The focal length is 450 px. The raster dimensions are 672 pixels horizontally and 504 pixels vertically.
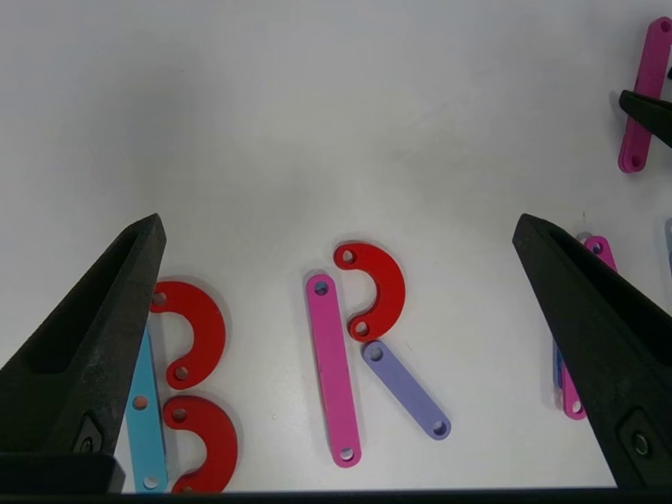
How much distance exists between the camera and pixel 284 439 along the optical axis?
30.5 cm

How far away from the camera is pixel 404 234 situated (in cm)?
32.7

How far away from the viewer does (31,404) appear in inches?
2.61

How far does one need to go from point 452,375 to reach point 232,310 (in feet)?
0.54

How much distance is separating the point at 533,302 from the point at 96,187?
1.050ft

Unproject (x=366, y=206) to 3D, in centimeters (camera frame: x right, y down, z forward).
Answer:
(2.1, -3.2, 32.2)

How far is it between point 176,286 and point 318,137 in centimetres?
14.1

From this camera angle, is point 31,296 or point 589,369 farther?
point 31,296

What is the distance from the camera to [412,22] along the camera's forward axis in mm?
335

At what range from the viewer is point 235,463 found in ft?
0.96

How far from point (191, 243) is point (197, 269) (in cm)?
1.8

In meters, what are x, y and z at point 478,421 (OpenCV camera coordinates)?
(0.103, 0.122, 0.334)

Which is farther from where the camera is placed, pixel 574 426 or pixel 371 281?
pixel 574 426

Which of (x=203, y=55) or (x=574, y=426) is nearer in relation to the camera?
(x=203, y=55)

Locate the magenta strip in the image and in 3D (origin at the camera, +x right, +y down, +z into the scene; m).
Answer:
(645, 90), at (0.242, -0.126, 0.365)

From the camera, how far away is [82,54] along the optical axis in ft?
0.95

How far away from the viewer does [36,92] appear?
282mm

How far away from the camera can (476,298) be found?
1.104 ft
